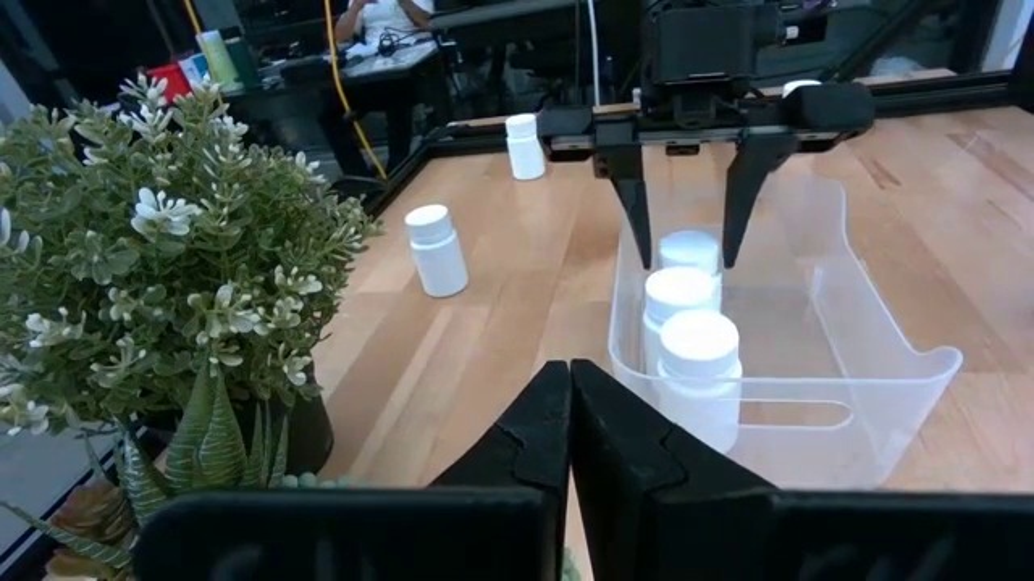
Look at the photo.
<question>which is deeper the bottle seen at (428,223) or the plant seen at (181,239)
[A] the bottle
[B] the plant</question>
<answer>[A]</answer>
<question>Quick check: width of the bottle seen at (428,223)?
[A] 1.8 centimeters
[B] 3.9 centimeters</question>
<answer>[B]</answer>
